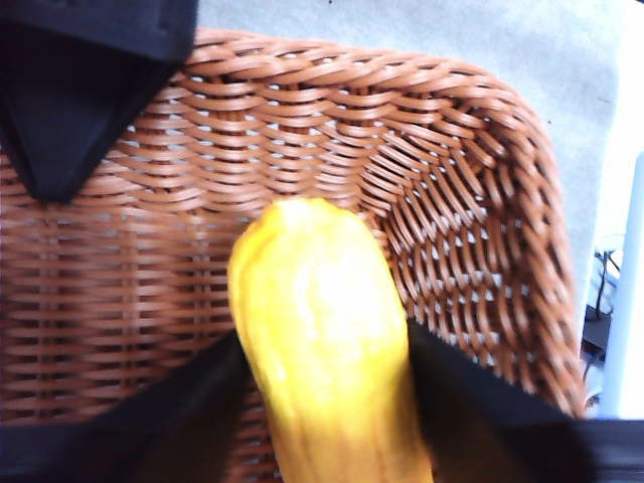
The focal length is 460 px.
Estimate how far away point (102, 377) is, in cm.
17.6
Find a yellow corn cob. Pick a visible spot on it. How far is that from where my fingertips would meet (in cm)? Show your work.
Where the fingertips would meet: at (329, 334), depth ≈ 13.3 cm
Yellow corn cob: at (317, 332), depth ≈ 9.9 cm
Ahead = object depth − fingertip depth = 9.9 − 13.3 = -3.4 cm
Right of the fingertips ≈ -0.3 cm
Down from the fingertips ≈ -0.7 cm
Distance = √(ahead² + right² + down²) = √((-3.4)² + (-0.3)² + (-0.7)²) = 3.5 cm
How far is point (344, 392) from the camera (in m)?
0.101
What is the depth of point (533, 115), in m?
0.171
